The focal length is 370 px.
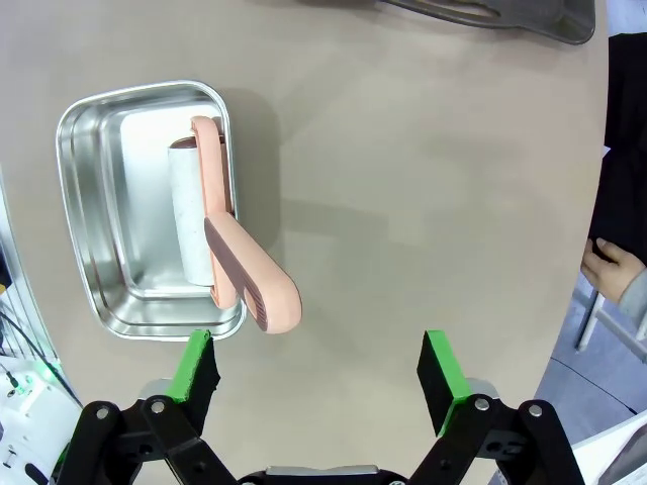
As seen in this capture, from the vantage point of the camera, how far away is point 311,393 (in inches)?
14.45

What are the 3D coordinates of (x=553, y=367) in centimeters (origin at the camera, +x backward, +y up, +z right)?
(-157.7, -61.5, 118.9)

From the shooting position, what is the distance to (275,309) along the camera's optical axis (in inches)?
5.39

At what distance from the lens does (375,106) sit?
263 millimetres

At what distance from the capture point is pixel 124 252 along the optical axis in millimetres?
284

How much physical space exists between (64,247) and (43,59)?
0.566 feet

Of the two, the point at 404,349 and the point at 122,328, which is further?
the point at 404,349

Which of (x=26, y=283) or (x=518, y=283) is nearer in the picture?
(x=518, y=283)

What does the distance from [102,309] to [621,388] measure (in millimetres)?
2577

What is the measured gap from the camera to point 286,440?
0.40m

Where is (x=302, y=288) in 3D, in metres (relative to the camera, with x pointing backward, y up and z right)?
(-0.317, -0.034, -0.019)

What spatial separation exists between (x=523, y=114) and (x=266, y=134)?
0.22 meters

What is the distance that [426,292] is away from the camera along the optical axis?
1.083 feet

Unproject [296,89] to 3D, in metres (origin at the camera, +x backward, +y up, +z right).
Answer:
(-0.253, 0.118, -0.020)

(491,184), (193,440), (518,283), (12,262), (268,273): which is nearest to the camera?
(193,440)

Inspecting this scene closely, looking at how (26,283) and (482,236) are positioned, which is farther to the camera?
(26,283)

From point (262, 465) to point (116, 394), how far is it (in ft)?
0.67

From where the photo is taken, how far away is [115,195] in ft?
0.87

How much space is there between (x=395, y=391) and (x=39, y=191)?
0.41 meters

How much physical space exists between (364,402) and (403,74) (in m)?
0.33

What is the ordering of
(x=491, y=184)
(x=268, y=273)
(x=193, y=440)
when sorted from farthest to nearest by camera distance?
(x=491, y=184)
(x=268, y=273)
(x=193, y=440)

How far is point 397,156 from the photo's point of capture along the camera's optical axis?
280 millimetres

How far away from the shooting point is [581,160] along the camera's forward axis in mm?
291
